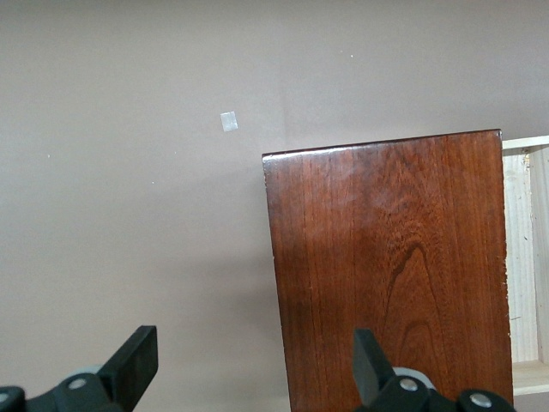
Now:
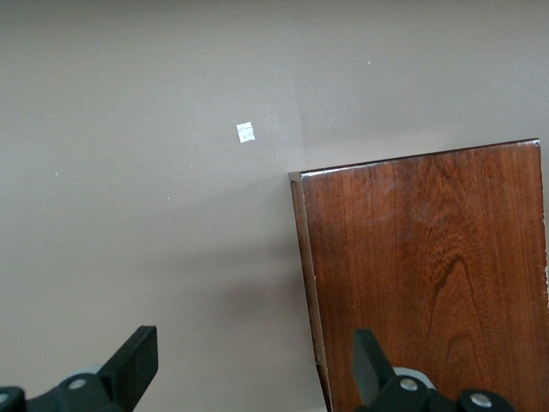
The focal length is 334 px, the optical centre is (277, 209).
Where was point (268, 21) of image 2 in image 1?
[254, 13]
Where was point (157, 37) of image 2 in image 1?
[147, 27]
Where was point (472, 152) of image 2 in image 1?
[432, 140]
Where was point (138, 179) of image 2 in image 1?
[125, 164]
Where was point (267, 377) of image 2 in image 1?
[242, 362]
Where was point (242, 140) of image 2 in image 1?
[225, 129]
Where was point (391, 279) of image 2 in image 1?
[349, 262]
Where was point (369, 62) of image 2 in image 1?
[352, 55]
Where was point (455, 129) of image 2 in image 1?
[437, 124]
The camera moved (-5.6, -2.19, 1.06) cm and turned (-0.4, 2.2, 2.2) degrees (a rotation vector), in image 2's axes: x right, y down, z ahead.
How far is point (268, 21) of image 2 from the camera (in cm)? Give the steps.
In image 1: (254, 13)
Lens distortion: small
Without the rotation = (254, 13) rotated by (0.4, -2.2, -2.2) degrees = (233, 10)
Parallax in x = 233 - 268 = -35 px
Pixels from centre = 233 - 277 = -44 px
Depth = (focal length * move right - pixels from centre * move ahead) / parallax = (334 * (-5.6) - (-44) * 1.06) / (-35) = (-1870.4 - (-46.64)) / (-35) = -1823.76 / (-35) = 52.1 cm
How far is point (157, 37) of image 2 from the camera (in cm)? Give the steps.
In image 1: (147, 27)
Lens distortion: small
Without the rotation = (147, 27) rotated by (0.4, -2.2, -2.2) degrees = (124, 26)
Parallax in x = 124 - 157 = -33 px
Pixels from centre = 124 - 277 = -153 px
Depth = (focal length * move right - pixels from centre * move ahead) / parallax = (334 * (-5.6) - (-153) * 1.06) / (-33) = (-1870.4 - (-162.18)) / (-33) = -1708.22 / (-33) = 51.8 cm
